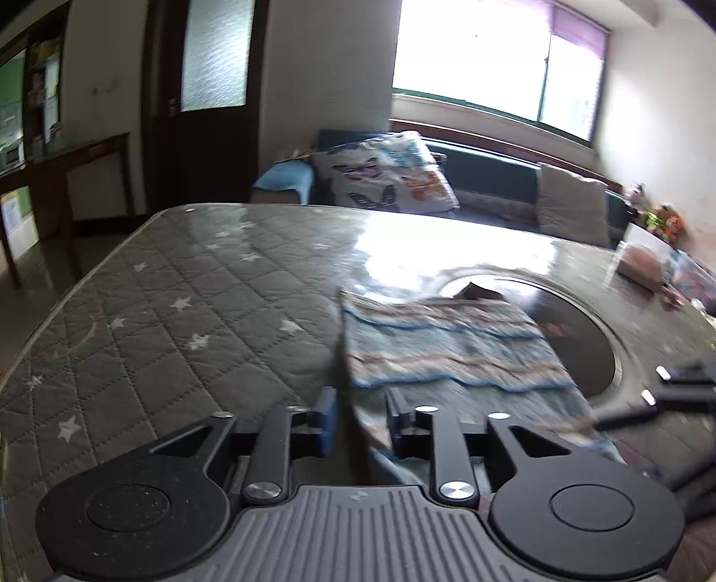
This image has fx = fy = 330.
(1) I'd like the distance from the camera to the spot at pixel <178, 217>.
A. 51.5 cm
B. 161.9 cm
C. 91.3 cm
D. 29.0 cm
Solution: A.
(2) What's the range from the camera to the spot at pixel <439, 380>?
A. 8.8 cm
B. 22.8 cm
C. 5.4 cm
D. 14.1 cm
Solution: B.
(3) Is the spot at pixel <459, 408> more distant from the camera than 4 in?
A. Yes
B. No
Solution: A.
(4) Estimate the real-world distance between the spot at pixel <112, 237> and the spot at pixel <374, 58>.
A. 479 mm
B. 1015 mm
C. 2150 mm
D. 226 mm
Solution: C.
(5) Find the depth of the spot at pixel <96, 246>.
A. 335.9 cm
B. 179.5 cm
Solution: B.
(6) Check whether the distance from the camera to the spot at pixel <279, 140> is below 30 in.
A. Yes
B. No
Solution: B.
